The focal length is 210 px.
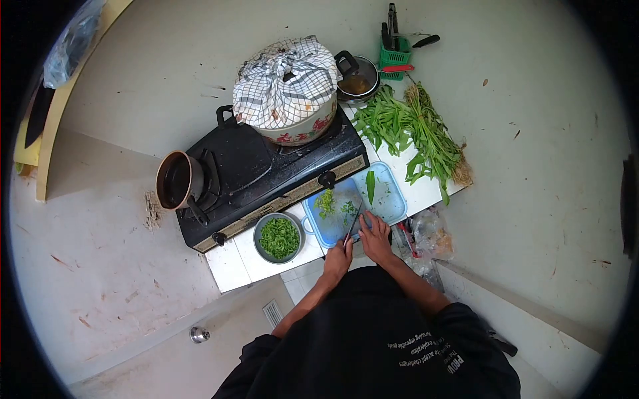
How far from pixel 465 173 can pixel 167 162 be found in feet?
3.43

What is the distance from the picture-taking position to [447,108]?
1.857 ft

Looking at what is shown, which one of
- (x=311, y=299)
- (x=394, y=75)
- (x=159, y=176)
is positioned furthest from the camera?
(x=394, y=75)

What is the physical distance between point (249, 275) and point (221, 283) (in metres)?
0.15

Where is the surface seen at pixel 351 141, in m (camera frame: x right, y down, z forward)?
(0.078, -0.189, 0.566)

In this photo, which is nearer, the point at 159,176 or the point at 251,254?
the point at 159,176

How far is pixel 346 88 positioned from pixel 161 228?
848 millimetres

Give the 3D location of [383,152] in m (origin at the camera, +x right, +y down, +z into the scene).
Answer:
(0.205, -0.191, 0.672)

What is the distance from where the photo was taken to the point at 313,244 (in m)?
0.68

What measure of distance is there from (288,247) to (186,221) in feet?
1.33

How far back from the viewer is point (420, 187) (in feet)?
2.10

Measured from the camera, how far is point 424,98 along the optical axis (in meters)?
0.64

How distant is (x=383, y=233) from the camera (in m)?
0.59

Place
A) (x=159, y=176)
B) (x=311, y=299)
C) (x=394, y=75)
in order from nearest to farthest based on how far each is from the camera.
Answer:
(x=311, y=299)
(x=159, y=176)
(x=394, y=75)

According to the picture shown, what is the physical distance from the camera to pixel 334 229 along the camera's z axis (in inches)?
25.51

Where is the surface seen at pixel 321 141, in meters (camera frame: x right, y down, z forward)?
(-0.009, -0.191, 0.571)

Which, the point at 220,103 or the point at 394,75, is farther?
the point at 394,75

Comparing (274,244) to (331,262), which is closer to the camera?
(331,262)

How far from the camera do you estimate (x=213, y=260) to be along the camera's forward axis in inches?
29.15

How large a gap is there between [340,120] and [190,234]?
2.156 ft

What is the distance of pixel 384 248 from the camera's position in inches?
22.44

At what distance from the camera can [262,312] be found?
3.476 ft

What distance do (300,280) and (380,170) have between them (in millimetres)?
1225
